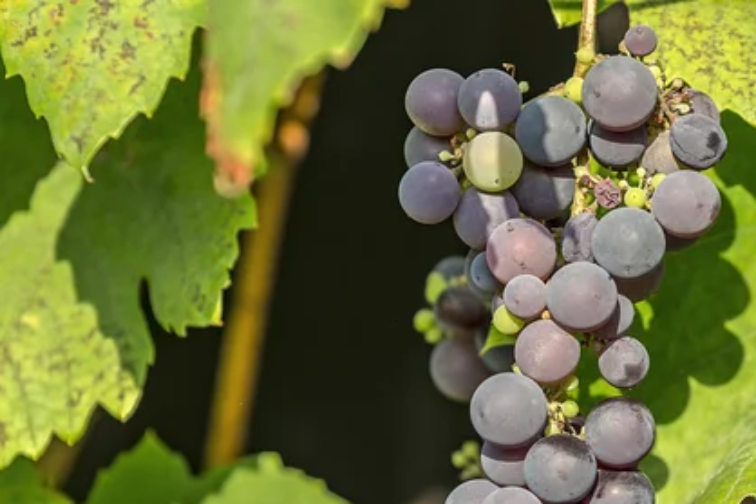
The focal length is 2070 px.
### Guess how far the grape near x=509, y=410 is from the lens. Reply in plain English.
The grape near x=509, y=410 appears at a camera distance of 41.0 centimetres.

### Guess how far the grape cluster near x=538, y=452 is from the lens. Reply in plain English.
The grape cluster near x=538, y=452 appears at a camera distance of 41.2 centimetres.

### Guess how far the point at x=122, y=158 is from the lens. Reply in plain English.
The point at x=122, y=158 appears at a camera distance of 51.3 centimetres.

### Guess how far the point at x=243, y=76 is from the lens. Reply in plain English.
The point at x=243, y=76 appears at a camera distance of 30.4 centimetres.

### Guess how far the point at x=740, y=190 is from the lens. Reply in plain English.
The point at x=740, y=190 appears at a camera distance of 50.4 centimetres.

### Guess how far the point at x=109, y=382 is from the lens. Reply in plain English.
The point at x=109, y=382 appears at a camera distance of 50.2 centimetres.

